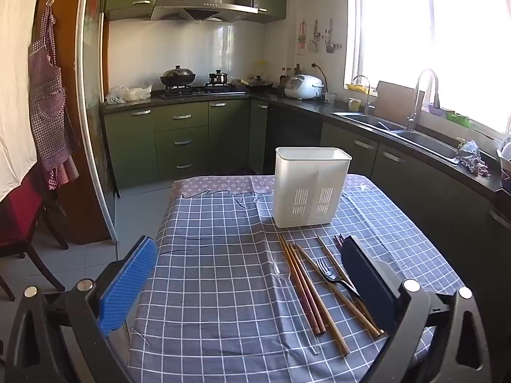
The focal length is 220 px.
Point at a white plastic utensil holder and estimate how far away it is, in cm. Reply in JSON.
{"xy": [310, 187], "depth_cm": 41.2}
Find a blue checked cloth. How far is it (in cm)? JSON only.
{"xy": [213, 283], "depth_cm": 32.5}
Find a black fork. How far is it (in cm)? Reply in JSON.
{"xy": [332, 274], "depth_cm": 33.8}
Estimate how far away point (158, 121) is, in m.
1.65
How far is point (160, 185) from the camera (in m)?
1.92
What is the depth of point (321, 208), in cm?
44.3
